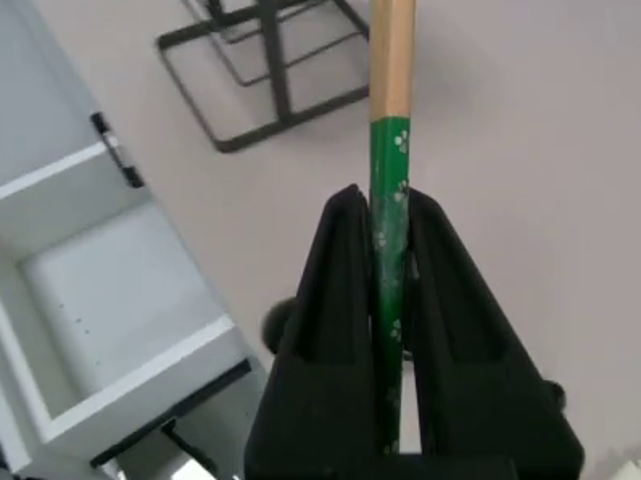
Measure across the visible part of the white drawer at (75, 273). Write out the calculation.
Real span: about 35.0 cm
Opposite edges: (36, 170), (136, 429)
Span in the image = sqrt((136 - 36)^2 + (429 - 170)^2) = 278 px
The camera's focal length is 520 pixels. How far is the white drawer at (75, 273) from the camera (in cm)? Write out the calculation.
Distance = focal length * real span / span in the image = 520 * 35.0 / 278 = 65.5 cm
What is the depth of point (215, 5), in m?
0.396
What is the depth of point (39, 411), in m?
0.530
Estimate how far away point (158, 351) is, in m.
0.698
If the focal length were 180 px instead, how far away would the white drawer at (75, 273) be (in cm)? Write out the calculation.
Distance = focal length * real span / span in the image = 180 * 35.0 / 278 = 22.7 cm
